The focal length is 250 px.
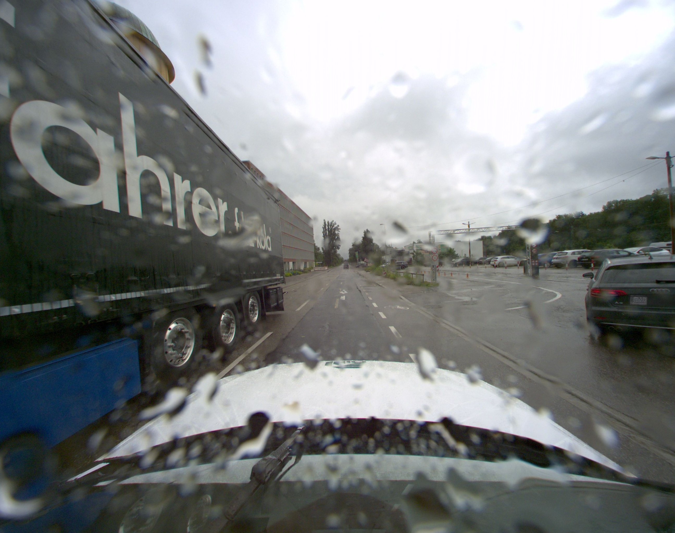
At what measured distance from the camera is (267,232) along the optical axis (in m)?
7.20

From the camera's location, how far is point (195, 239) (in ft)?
12.0

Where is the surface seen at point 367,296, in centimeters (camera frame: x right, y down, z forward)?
(121, 148, 1221)

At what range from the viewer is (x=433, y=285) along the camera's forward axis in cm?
1533

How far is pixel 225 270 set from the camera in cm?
450

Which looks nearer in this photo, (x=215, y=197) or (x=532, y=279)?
(x=215, y=197)

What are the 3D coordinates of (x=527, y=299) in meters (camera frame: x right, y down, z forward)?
(6.39, 1.17, 8.70)

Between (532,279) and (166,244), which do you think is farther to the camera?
(532,279)

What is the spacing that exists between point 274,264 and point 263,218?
4.74 feet

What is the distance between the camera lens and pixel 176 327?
3.08 meters

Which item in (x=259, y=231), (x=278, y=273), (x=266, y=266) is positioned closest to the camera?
(x=259, y=231)

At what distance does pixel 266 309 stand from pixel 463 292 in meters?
8.89

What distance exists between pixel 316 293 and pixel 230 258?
30.0ft

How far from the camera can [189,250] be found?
3342 millimetres

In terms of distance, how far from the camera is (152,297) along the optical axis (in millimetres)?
2661

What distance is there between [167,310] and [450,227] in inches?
654

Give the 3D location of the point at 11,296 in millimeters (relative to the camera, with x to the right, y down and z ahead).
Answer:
(-2066, 192, 1577)

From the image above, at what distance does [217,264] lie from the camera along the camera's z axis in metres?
4.16

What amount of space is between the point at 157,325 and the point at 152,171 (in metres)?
1.68

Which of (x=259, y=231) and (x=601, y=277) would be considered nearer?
(x=601, y=277)

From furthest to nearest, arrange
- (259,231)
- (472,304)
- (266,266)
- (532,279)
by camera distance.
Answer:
1. (532,279)
2. (472,304)
3. (266,266)
4. (259,231)

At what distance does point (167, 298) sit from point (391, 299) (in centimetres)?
904

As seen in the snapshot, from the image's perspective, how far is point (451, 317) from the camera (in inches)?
279
